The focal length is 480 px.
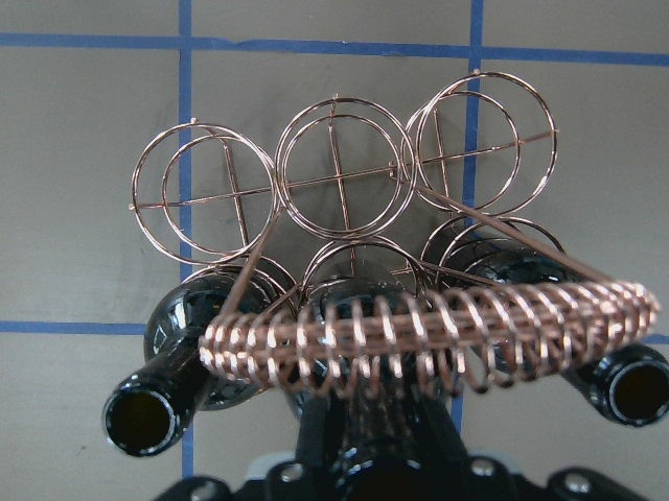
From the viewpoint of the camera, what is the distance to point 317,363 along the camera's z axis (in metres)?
0.093

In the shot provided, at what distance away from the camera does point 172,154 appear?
0.399 meters

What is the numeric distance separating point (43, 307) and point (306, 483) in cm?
39.2

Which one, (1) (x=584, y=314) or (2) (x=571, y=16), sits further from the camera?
(2) (x=571, y=16)

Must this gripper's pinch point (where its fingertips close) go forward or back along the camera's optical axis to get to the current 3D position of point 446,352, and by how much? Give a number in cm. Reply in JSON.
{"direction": "back", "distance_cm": 6.3}

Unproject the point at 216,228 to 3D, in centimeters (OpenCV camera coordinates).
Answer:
(-10.4, -1.6, 40.6)

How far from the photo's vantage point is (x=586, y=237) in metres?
0.414

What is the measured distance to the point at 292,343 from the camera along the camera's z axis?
0.090m

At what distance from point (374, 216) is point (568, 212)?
0.165 meters

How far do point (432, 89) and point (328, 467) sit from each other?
0.345 metres

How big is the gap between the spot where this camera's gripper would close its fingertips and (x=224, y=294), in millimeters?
117

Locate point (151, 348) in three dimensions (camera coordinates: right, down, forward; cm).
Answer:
(-9.9, 5.3, 25.1)

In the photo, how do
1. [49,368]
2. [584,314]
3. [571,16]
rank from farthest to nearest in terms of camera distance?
[49,368], [571,16], [584,314]

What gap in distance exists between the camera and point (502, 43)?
15.51 inches

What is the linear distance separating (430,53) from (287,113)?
0.126m

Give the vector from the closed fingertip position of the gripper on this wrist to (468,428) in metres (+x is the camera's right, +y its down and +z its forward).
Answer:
(0.104, 0.102, 0.272)

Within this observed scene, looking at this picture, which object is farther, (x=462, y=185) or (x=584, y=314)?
(x=462, y=185)

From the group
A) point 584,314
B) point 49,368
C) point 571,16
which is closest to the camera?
point 584,314

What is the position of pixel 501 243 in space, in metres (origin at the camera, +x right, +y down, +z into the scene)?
(0.094, -0.002, 0.282)

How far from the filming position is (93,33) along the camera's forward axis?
38.6 centimetres

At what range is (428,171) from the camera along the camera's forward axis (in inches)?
15.90

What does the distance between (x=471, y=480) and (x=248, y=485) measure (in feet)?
0.162

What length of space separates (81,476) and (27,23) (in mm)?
389

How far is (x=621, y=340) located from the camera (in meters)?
0.095

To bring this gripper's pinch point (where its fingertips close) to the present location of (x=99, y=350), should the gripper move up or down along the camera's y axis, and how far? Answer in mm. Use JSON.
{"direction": "down", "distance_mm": 29}

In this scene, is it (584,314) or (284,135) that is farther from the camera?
(284,135)

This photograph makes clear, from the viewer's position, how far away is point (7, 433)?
0.424m
